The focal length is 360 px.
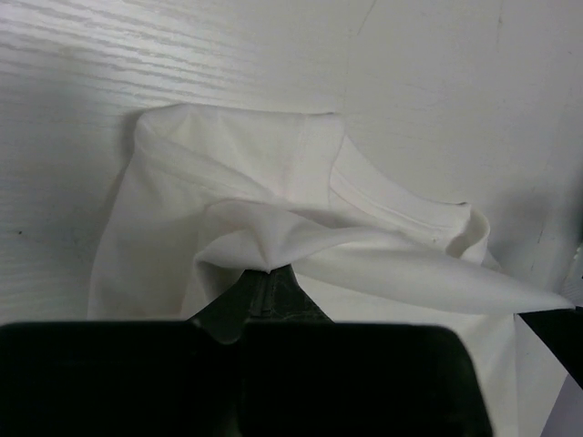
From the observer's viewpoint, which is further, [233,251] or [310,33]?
[310,33]

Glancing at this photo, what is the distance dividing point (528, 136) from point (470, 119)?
0.08 m

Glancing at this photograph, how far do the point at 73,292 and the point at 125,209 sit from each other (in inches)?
1.68

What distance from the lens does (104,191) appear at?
0.15 m

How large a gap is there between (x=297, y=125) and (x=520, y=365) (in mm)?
462

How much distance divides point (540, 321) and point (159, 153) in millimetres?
274

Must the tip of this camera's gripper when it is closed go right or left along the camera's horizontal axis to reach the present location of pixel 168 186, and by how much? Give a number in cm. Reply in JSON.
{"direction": "left", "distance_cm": 4.5}

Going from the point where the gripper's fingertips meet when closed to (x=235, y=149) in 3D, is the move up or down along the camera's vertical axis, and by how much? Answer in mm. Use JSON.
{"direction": "up", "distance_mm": 50}

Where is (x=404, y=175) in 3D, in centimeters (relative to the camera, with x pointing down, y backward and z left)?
(-3.0, -23.2, -7.8)

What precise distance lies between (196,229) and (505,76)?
24.2 cm

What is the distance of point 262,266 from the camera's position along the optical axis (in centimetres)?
12.5

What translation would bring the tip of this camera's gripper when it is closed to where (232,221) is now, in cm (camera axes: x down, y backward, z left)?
(-1.7, -1.1, 1.8)

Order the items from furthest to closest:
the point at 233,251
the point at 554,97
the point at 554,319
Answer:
1. the point at 554,97
2. the point at 554,319
3. the point at 233,251

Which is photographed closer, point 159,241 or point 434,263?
point 159,241

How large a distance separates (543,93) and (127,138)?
0.31m

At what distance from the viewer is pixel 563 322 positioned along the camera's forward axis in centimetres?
24.4

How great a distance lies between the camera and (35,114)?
0.13m

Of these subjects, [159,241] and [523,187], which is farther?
[523,187]

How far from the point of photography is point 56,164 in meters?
0.14

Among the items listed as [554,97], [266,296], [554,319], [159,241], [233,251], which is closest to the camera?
[266,296]

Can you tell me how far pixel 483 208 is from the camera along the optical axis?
292 mm

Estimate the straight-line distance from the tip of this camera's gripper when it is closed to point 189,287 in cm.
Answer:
4.7

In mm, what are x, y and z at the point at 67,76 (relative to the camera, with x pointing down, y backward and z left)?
(-53, -128, 79)

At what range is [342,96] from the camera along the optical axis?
0.622 ft

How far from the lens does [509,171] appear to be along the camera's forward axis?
0.968ft

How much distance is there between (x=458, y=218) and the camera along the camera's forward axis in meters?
0.28

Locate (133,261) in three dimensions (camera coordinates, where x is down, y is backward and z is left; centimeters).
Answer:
(1.8, -15.8, 6.7)
